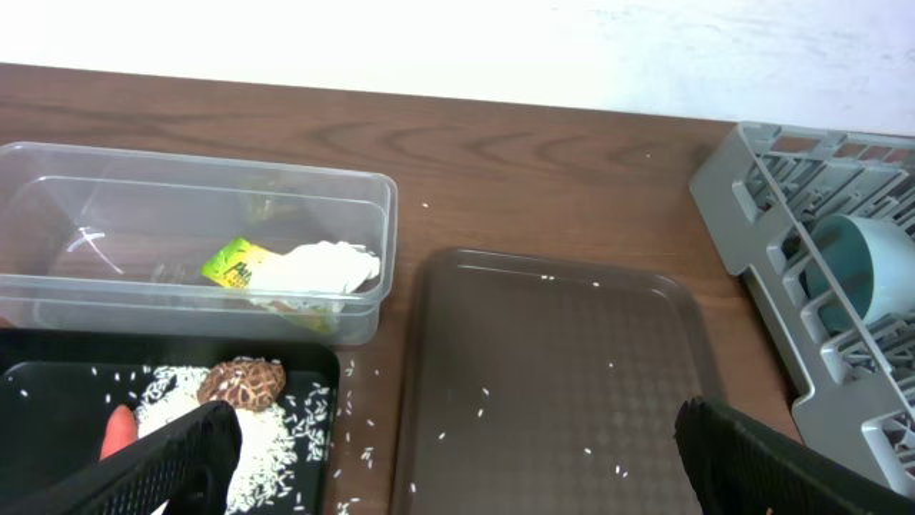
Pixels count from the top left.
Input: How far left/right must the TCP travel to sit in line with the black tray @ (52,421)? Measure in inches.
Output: left 12in
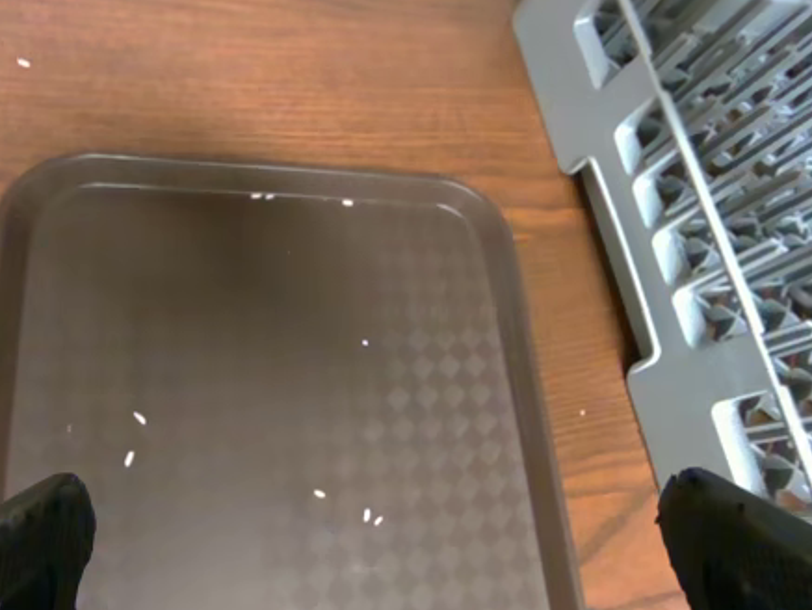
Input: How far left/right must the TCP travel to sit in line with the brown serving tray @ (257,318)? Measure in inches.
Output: left 3in
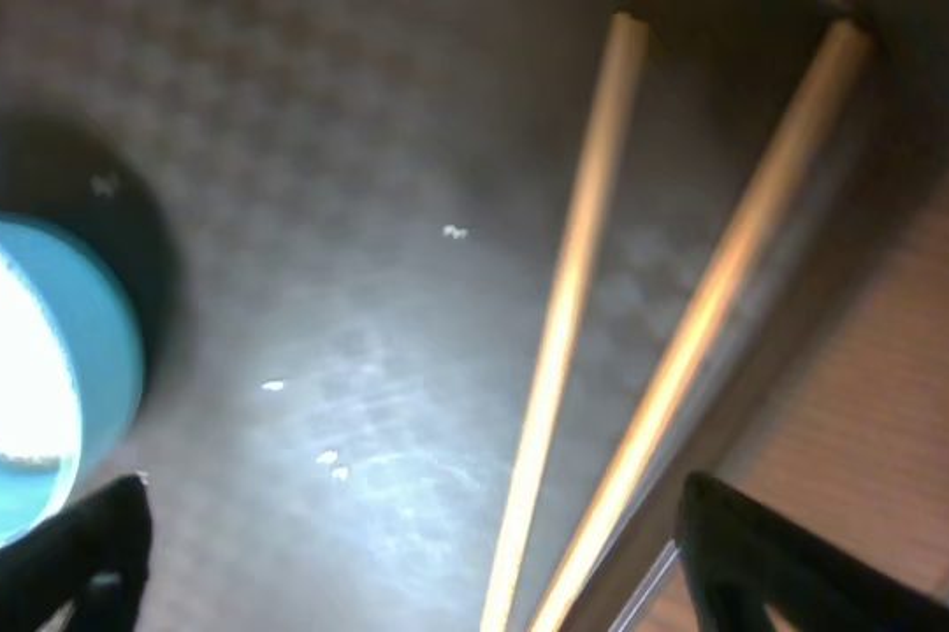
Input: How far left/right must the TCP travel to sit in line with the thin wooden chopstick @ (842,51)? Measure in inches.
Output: right 4in
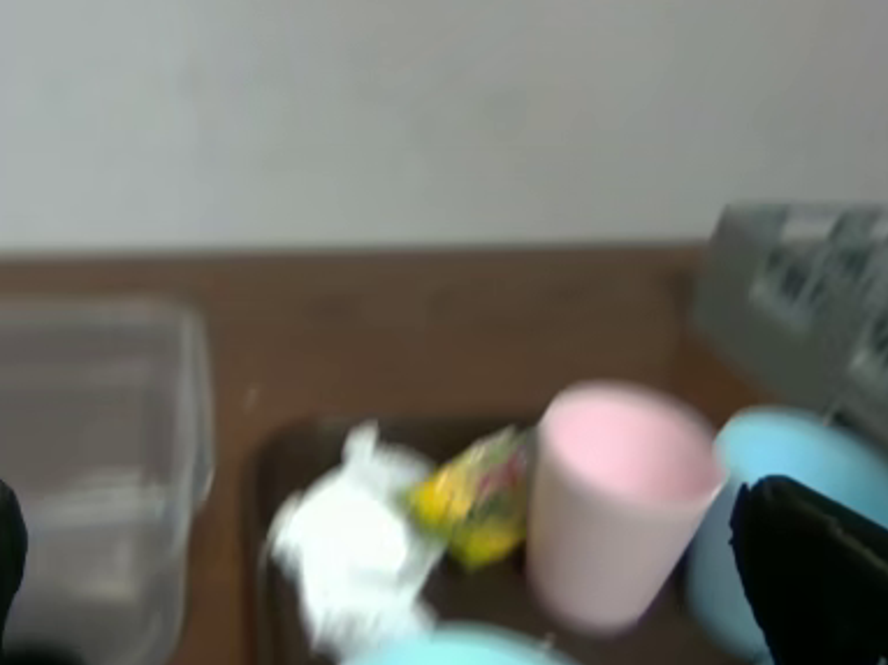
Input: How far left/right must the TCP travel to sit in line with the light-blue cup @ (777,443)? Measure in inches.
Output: right 7in
